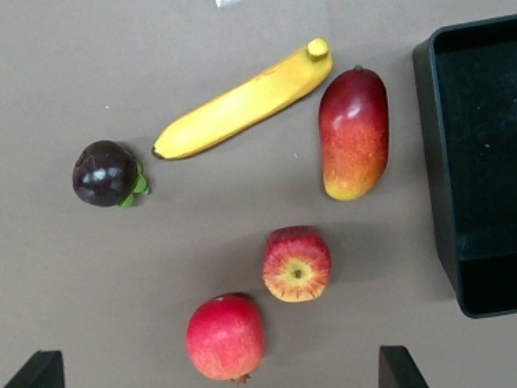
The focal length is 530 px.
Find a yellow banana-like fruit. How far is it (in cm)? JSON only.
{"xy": [299, 73], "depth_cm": 46.1}
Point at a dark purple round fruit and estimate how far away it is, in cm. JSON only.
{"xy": [106, 169], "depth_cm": 48.5}
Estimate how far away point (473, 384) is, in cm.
56.0
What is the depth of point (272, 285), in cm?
48.5
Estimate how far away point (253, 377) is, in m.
0.572
